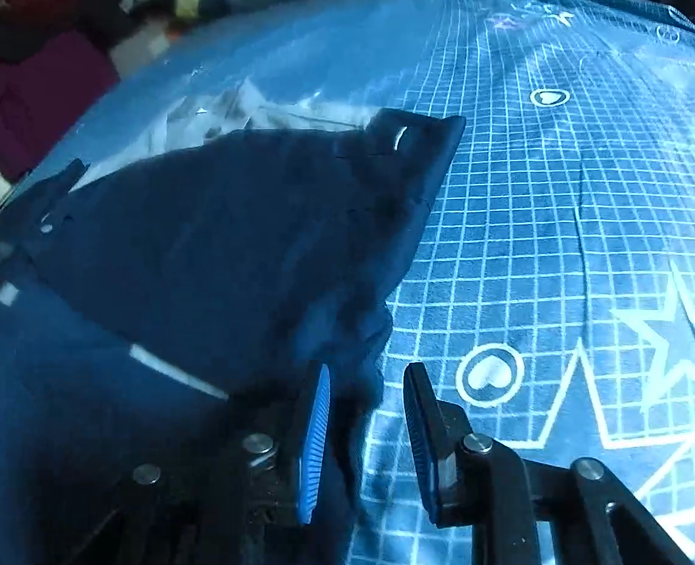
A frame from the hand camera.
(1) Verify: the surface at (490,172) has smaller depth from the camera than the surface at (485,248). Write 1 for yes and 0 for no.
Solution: 0
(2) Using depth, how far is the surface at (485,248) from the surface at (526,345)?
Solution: 5.7 cm.
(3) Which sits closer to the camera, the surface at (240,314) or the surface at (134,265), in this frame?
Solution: The surface at (240,314).
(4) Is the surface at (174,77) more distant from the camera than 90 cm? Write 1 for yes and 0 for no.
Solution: 0
